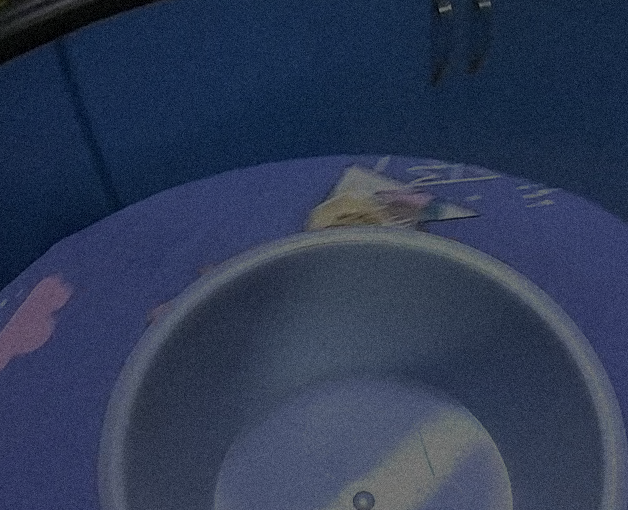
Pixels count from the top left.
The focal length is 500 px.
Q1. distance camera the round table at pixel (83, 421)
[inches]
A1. 8.6 inches.

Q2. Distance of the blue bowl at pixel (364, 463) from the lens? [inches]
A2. 3.5 inches.

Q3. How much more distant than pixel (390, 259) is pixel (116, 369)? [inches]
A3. 5.9 inches.

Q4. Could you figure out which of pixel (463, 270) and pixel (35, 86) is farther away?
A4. Pixel (35, 86).

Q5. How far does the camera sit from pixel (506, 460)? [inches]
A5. 3.3 inches.

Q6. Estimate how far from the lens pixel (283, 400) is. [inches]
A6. 4.0 inches.

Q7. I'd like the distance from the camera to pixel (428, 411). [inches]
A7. 3.7 inches.

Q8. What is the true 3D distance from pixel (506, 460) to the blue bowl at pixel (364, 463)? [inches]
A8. 1.1 inches.

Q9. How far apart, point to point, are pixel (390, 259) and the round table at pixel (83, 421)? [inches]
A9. 7.8 inches.

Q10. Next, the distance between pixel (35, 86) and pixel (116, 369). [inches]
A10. 9.0 inches.

